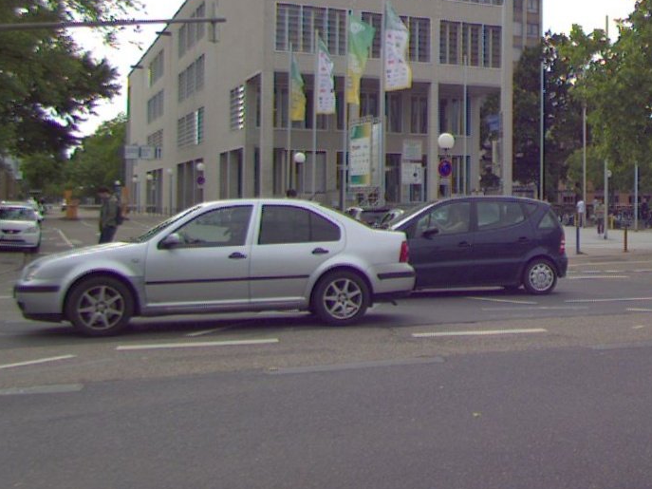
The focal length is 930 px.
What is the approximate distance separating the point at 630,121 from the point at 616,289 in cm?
1315

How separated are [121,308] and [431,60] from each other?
53.2 m

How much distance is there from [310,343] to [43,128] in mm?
80806

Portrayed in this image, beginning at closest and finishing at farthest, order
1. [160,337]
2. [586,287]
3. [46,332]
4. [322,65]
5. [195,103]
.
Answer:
[160,337]
[46,332]
[586,287]
[322,65]
[195,103]

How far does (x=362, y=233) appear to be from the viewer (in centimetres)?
1111

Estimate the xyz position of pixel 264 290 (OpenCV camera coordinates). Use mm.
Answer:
(-628, 483, 10914)

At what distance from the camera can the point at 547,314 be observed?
10.9 metres

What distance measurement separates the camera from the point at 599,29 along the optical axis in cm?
2722

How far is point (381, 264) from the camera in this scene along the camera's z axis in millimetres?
11144

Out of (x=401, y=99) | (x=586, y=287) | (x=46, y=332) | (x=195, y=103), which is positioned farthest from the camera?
(x=195, y=103)

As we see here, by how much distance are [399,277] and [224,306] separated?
1.97 m

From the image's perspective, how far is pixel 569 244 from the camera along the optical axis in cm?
1485

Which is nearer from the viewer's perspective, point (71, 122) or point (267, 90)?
point (267, 90)

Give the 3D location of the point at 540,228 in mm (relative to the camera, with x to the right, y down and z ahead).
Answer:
(3433, -232, 14824)

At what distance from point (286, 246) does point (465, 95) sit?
59.8 m

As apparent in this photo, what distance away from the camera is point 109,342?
31.9 ft

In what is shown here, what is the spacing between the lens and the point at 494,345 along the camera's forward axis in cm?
876

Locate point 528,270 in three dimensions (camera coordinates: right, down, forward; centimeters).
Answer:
(322, 42, 1482)

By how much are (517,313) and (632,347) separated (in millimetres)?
2743

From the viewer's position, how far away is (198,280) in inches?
425

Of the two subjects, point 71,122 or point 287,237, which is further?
point 71,122

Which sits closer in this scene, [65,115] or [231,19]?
[231,19]

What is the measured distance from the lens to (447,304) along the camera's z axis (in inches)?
490
